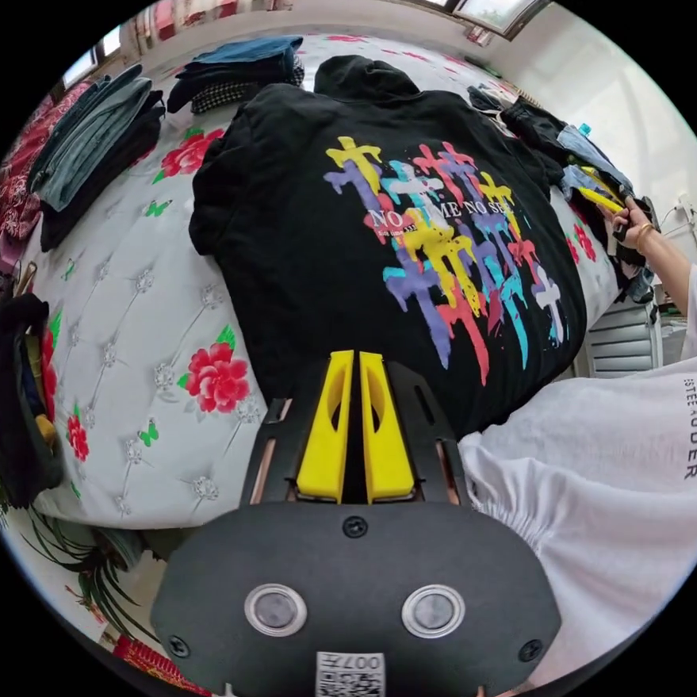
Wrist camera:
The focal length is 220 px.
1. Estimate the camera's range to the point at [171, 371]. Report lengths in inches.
About 12.3 in.
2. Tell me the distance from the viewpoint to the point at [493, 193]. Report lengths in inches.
About 16.7 in from the camera.
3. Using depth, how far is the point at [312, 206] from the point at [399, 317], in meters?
0.243 m or so.
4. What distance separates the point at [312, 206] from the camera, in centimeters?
34.0 cm, roughly.
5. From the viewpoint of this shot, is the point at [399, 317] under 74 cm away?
yes
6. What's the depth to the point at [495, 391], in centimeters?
It's about 36.7 cm away.
